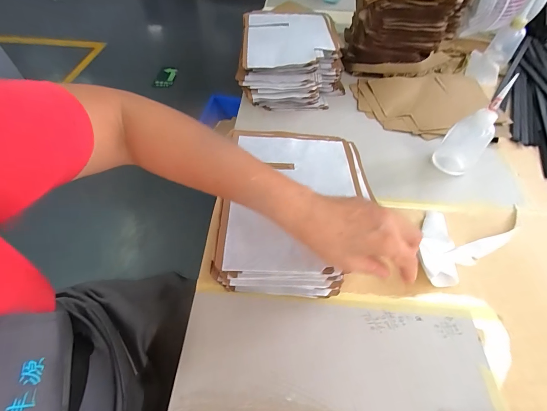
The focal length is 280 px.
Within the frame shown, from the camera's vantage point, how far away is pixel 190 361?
0.323 m

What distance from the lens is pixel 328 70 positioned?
580mm

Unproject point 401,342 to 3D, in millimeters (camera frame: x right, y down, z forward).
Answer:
(158, 169, 346)

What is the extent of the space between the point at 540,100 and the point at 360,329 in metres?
0.670

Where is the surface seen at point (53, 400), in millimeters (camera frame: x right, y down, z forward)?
(-175, 154, 219)

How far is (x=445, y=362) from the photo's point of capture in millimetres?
337

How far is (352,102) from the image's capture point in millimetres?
633

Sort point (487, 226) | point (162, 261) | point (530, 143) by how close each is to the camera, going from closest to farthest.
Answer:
1. point (487, 226)
2. point (530, 143)
3. point (162, 261)

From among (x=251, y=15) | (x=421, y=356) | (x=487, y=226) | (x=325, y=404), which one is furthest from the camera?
(x=251, y=15)

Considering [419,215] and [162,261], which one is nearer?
[419,215]

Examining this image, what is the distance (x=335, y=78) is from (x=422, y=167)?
0.257m

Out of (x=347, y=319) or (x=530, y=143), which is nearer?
(x=347, y=319)

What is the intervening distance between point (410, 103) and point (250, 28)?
1.299 ft

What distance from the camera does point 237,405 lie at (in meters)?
0.303

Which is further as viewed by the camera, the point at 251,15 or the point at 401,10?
the point at 251,15

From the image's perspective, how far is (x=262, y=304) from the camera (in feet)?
1.189

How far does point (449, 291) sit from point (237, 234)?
0.988ft

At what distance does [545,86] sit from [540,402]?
2.216ft

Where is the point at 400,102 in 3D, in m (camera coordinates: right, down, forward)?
(0.290, -0.235, 0.630)

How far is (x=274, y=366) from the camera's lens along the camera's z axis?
0.326 meters

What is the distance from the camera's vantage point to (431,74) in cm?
68.9

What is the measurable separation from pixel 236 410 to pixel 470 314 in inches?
12.36

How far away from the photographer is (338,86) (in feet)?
2.121
